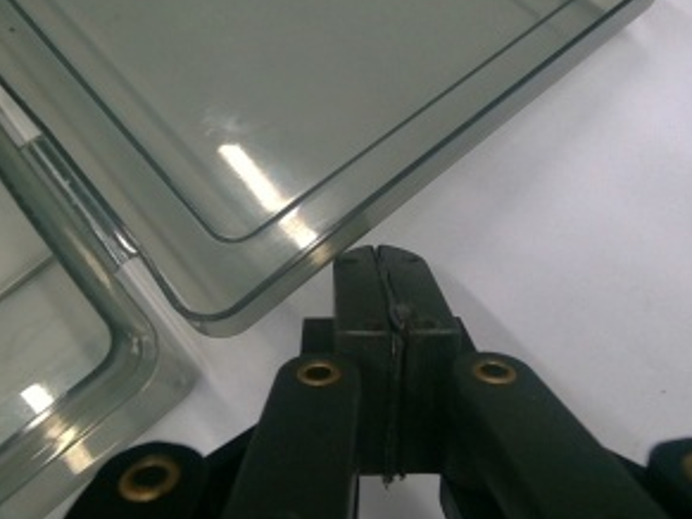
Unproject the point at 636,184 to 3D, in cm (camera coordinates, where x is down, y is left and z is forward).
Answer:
(-1.7, -6.7, 12.1)

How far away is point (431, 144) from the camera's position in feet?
0.41

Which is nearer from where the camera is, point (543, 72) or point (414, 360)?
point (414, 360)

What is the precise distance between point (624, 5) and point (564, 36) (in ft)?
0.06

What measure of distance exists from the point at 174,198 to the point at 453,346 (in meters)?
0.08

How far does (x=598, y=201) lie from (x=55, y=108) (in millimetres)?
136

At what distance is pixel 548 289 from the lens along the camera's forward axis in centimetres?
11.3

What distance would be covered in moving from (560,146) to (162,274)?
9.8 centimetres

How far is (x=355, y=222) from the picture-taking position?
0.373ft

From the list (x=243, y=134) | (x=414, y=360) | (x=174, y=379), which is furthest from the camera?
(x=243, y=134)

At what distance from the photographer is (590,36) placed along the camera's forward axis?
134mm

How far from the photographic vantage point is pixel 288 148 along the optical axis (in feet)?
0.42

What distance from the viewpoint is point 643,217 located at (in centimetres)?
11.8

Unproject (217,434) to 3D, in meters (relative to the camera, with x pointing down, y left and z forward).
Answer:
(0.036, 0.027, 0.106)

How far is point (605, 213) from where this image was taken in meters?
0.12

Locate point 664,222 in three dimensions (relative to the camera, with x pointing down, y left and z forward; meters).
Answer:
(-0.008, -0.071, 0.117)

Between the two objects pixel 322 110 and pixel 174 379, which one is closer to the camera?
pixel 174 379

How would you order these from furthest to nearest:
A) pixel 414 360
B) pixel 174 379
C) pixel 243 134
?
1. pixel 243 134
2. pixel 174 379
3. pixel 414 360

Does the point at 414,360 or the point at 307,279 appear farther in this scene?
the point at 307,279

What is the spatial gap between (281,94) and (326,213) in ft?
0.12

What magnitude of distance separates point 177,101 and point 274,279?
56 mm

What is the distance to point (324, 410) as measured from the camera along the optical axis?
0.206 ft

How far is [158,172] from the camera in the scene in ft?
0.41
